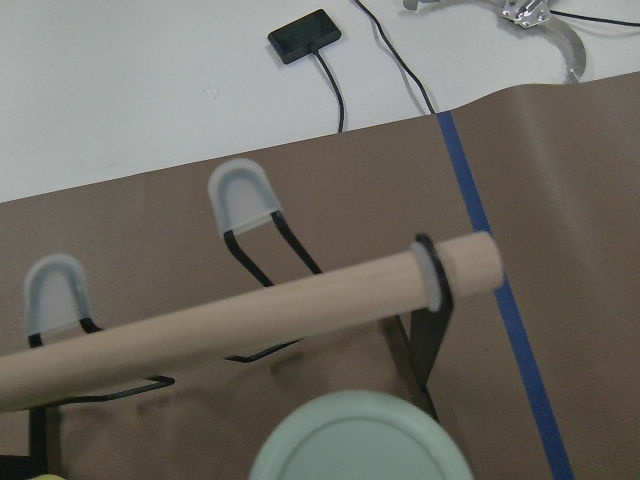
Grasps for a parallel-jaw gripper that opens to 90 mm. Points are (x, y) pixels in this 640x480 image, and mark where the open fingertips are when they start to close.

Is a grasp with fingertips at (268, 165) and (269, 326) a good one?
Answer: Yes

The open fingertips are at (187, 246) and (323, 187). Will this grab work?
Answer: Yes

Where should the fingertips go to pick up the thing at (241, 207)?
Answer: [[210, 259], [316, 211]]

